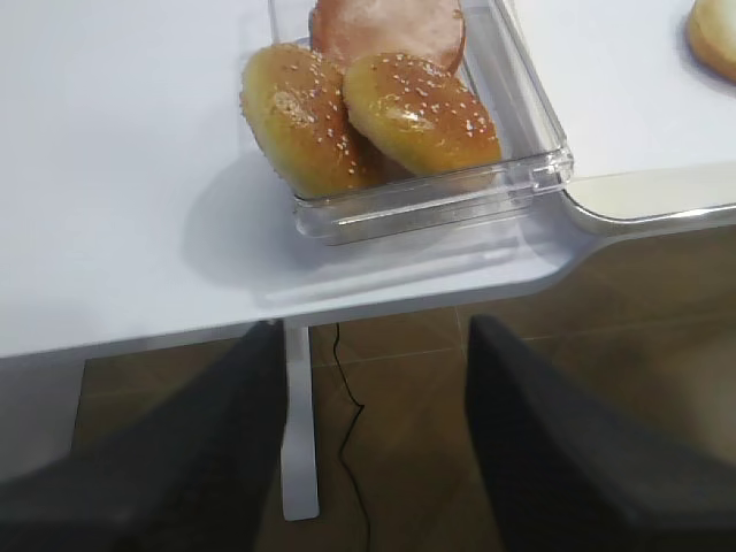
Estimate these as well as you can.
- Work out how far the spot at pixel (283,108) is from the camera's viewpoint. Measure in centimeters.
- 25.4 centimeters.
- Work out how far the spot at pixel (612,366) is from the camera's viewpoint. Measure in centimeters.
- 112.8 centimeters.
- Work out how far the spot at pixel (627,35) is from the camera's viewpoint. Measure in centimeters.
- 37.0 centimeters.
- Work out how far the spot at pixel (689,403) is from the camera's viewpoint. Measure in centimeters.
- 107.8 centimeters.
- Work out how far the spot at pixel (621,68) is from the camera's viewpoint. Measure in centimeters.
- 35.6 centimeters.
